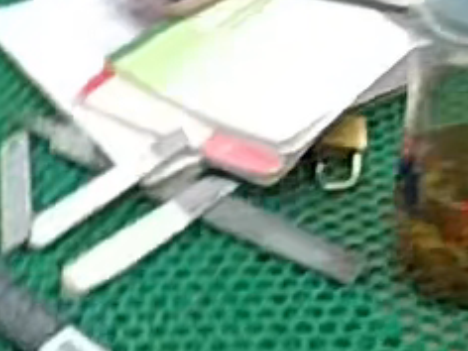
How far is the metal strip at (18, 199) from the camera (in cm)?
68.4
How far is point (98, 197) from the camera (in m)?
0.668
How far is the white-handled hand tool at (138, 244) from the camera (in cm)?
64.7
